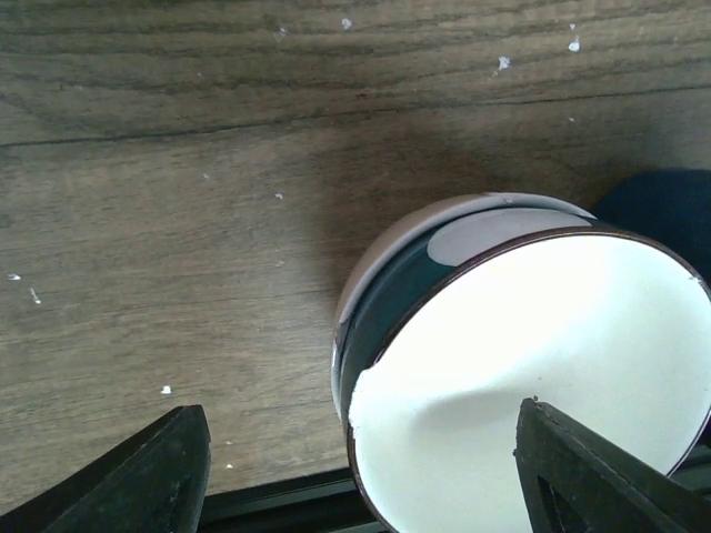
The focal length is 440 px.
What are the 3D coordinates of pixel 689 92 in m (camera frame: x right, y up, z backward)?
(0.155, 0.083, -0.202)

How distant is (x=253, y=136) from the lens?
17.7cm

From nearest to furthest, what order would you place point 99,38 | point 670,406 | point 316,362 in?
1. point 670,406
2. point 99,38
3. point 316,362

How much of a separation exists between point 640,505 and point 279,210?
0.161m

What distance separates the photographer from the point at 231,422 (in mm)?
218

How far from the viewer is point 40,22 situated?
152 mm

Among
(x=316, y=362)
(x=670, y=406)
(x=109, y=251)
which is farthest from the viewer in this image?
(x=316, y=362)

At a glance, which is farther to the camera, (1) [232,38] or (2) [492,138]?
(2) [492,138]

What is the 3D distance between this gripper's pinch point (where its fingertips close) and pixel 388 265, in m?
0.054

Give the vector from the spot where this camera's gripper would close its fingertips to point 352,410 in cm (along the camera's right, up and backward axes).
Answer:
(-0.2, -0.1, -1.7)

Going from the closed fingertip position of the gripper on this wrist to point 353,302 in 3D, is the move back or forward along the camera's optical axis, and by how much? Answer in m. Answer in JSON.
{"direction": "forward", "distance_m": 0.045}

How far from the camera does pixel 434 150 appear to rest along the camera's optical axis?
0.191 metres

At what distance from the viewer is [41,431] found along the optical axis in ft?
0.663

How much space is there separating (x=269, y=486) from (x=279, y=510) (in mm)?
17

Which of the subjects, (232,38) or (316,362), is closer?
(232,38)

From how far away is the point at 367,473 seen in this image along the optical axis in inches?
4.70

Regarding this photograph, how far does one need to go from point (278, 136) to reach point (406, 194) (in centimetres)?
6.1

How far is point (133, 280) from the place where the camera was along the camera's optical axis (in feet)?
0.613

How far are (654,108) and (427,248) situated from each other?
0.158 m

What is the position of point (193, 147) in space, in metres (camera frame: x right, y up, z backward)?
(-0.067, 0.050, -0.174)

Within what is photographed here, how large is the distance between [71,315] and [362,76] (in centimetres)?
16.1

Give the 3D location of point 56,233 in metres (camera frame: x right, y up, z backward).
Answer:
(-0.124, 0.015, -0.175)

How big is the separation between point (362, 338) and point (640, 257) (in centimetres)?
7.6

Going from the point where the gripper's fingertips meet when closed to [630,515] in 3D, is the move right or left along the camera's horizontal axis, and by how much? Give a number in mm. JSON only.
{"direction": "right", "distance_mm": 34}

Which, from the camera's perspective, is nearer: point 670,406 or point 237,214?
point 670,406

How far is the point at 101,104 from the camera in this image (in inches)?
6.44

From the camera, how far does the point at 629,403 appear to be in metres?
0.141
